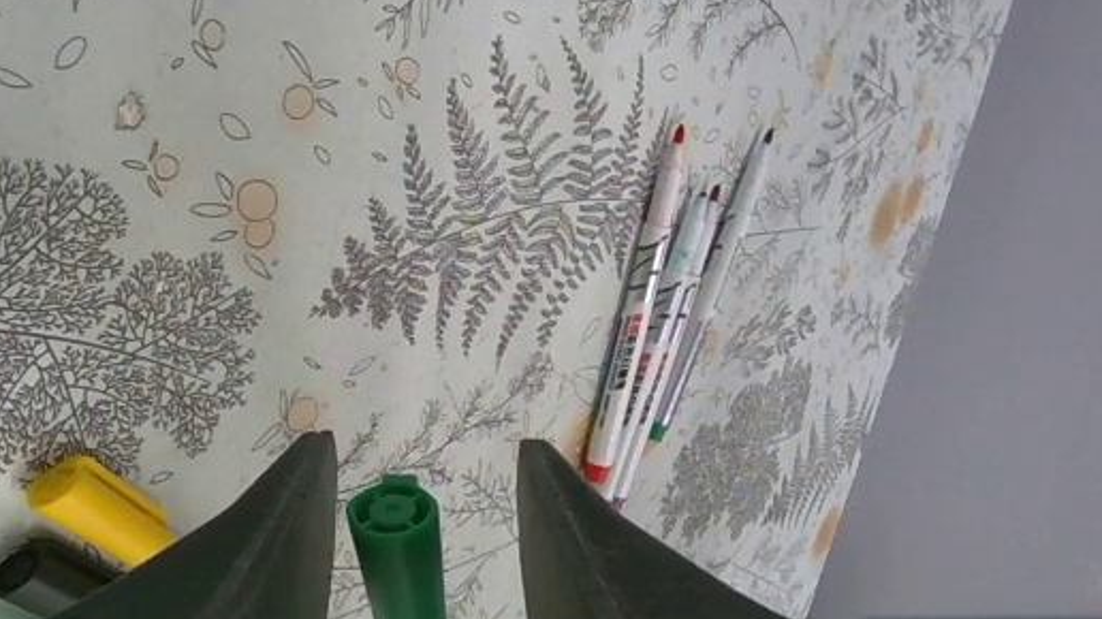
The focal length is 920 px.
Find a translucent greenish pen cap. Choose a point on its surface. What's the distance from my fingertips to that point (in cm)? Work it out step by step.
Where the fingertips would meet: at (431, 455), depth ≈ 14.9 cm
Translucent greenish pen cap: at (391, 511), depth ≈ 12.4 cm
Forward = object depth - fingertip depth = 12.4 - 14.9 = -2.5 cm
Right of the fingertips ≈ -0.5 cm
Down from the fingertips ≈ 0.4 cm
Total distance = √(forward² + right² + down²) = √((-2.5)² + (-0.5)² + 0.4²) = 2.6 cm
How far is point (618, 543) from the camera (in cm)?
9.7
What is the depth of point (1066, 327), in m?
0.599
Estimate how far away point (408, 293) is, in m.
0.254
